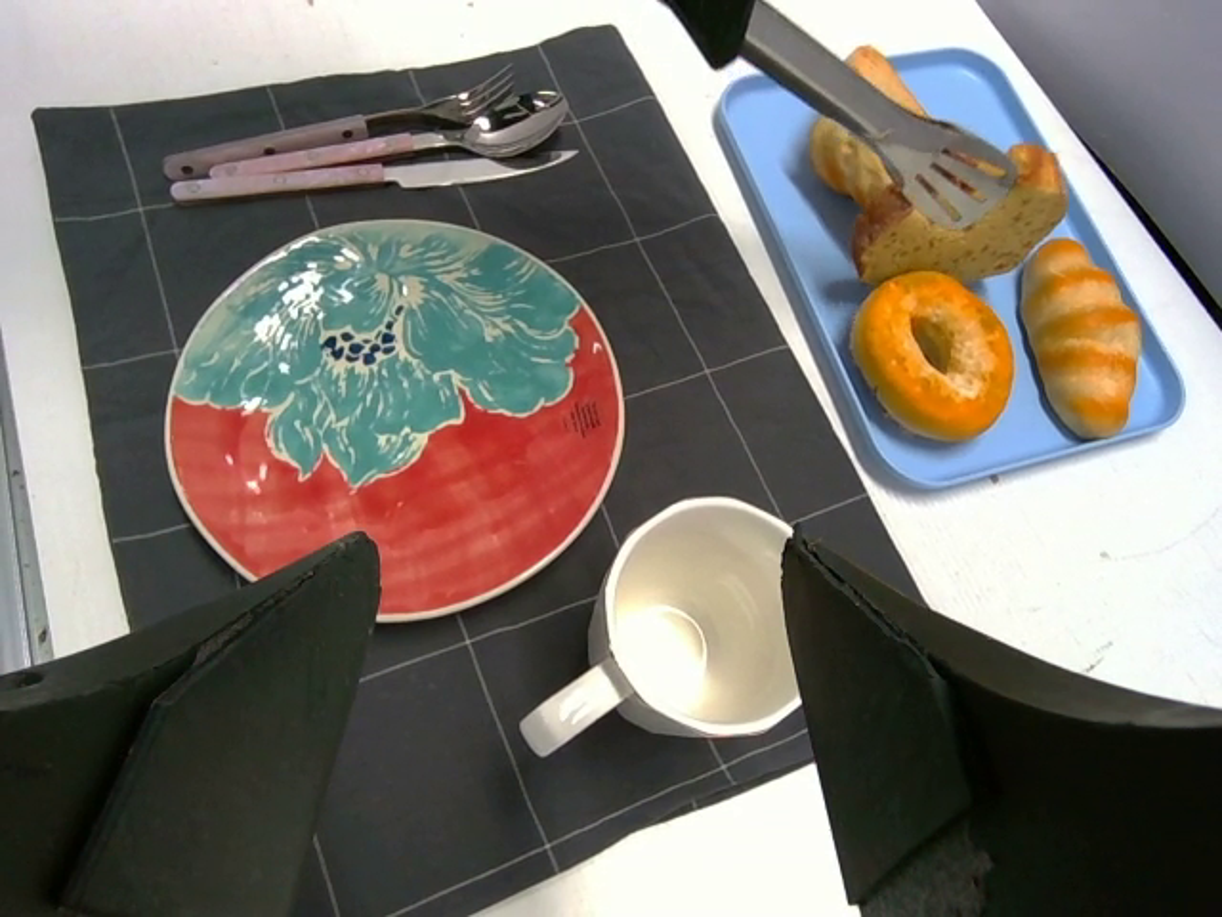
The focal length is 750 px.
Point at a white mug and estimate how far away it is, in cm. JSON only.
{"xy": [697, 621], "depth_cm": 35.5}
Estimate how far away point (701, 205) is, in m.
0.466
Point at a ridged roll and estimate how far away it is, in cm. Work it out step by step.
Location: (1079, 335)
Endpoints: (1056, 242), (1115, 434)
Size in the image = sqrt((1115 - 1056)^2 + (434 - 242)^2) = 201 px
Physical size: about 12.5 cm
Distance from the camera = focal length * physical size / size in the image = 750 * 12.5 / 201 = 46.6 cm
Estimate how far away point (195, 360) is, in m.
0.359
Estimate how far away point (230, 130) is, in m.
0.437
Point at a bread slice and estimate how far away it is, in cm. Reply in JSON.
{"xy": [978, 214], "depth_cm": 37.2}
